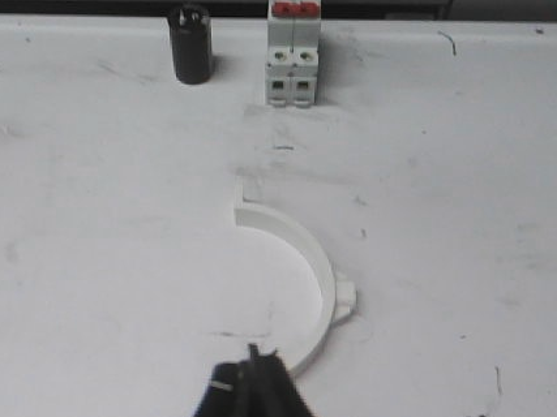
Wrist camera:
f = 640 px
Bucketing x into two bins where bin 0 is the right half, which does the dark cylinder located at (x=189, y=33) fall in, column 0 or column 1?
Column 1
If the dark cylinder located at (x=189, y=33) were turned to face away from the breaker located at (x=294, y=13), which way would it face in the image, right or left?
Left
